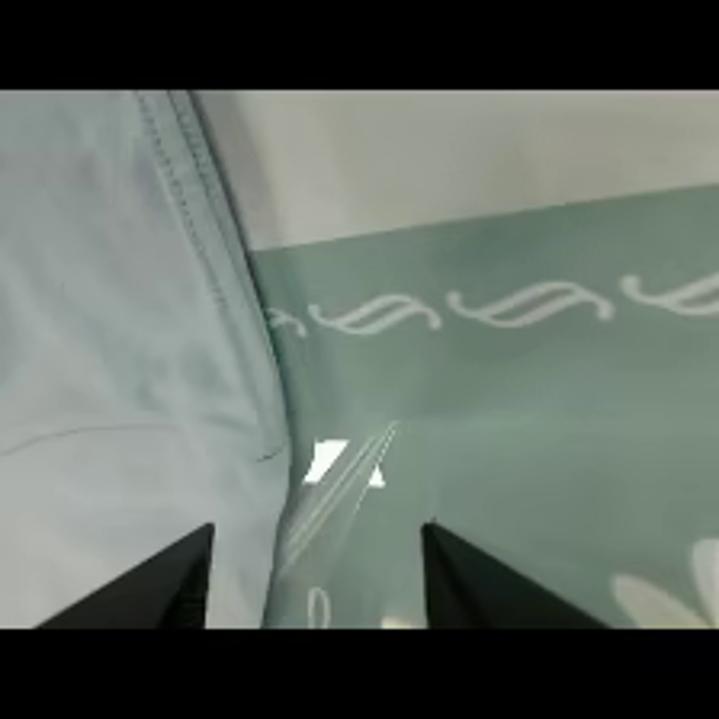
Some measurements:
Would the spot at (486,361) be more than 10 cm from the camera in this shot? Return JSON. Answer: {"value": true}
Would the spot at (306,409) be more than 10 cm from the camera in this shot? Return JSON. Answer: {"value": true}
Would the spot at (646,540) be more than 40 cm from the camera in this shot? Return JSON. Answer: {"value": false}
